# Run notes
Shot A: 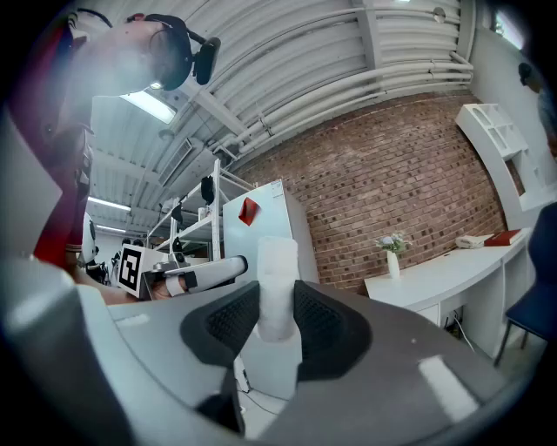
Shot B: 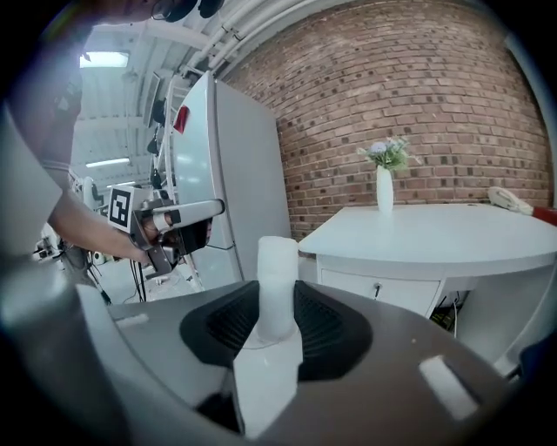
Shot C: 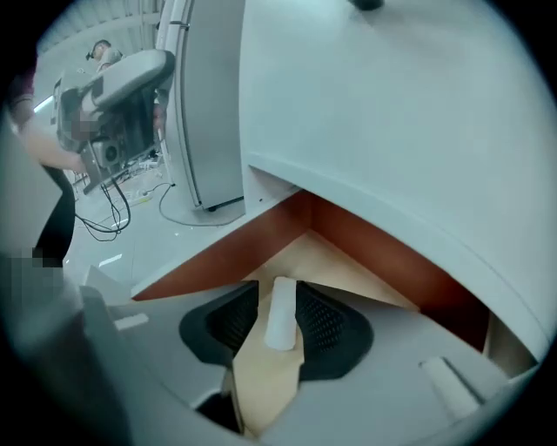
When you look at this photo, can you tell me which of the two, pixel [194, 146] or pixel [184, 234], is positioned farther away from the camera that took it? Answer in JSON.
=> {"value": "pixel [184, 234]"}
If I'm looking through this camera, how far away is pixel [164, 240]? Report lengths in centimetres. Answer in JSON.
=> {"value_cm": 41.9}
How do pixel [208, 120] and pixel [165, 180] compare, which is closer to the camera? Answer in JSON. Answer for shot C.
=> {"value": "pixel [208, 120]"}
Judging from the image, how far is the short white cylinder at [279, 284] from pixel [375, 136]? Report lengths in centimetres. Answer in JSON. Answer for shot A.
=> {"value_cm": 170.4}
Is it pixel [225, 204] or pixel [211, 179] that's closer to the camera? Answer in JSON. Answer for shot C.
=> {"value": "pixel [211, 179]"}
